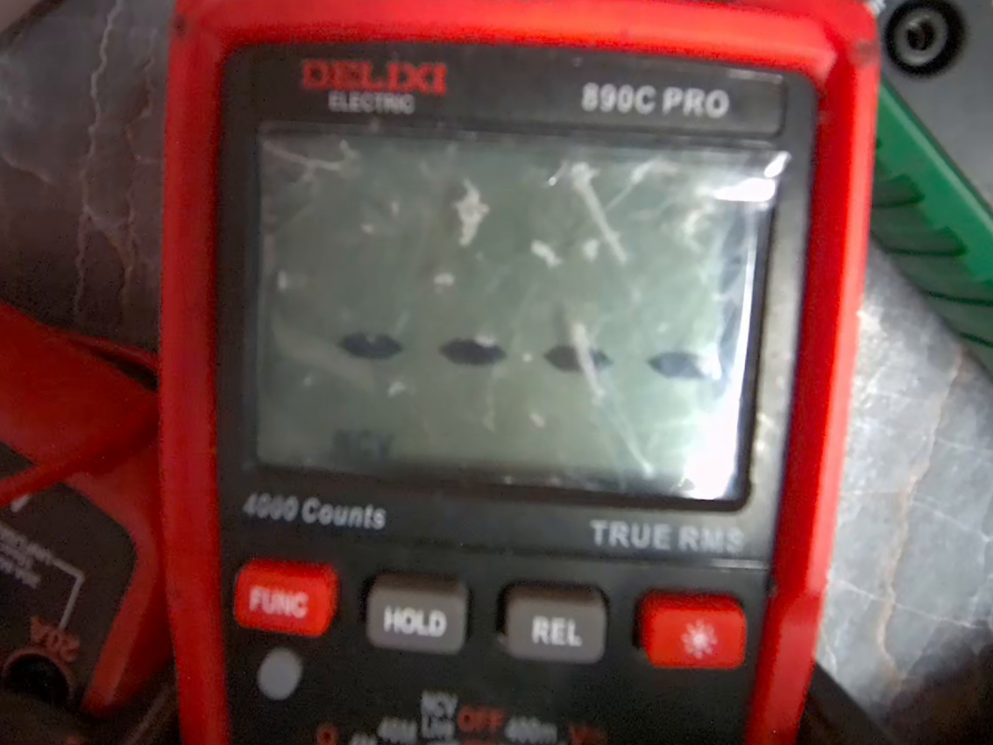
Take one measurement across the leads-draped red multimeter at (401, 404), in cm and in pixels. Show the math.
True span ≈ 7.4 cm
Edge pixels: (161, 395), (844, 422)
Span in pixels = √((844 - 161)² + (422 - 395)²) = 684 px
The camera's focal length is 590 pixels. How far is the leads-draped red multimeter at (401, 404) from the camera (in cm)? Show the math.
Distance = focal length × true span / span in pixels = 590 × 7.4 / 684 = 6.4 cm
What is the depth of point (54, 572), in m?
0.086
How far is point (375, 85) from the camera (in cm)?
6.2
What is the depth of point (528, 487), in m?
0.065
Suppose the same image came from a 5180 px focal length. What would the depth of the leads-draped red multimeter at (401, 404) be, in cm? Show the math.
Distance = focal length × true span / span in pixels = 5180 × 7.4 / 684 = 56.0 cm
